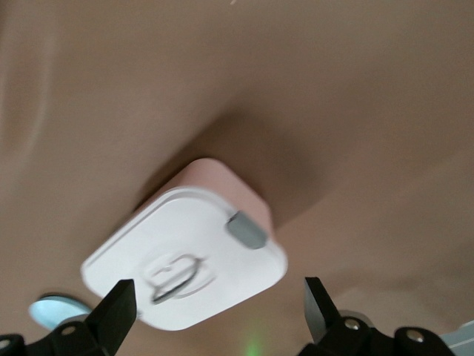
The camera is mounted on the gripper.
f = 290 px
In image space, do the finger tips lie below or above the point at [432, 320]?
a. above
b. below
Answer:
a
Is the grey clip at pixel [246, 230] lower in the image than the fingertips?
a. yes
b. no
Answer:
b
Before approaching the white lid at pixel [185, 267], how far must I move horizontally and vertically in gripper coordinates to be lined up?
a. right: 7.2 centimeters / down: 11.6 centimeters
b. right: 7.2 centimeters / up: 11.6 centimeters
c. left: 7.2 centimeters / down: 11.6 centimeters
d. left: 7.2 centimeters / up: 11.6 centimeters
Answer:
c
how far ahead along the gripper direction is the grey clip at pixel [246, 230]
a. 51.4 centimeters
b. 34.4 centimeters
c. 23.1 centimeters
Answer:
c
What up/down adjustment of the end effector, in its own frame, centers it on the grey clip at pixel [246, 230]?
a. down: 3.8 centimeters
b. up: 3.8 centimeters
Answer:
a
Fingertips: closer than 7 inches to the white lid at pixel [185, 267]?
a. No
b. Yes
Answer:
a
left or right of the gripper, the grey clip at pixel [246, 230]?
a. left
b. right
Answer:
b
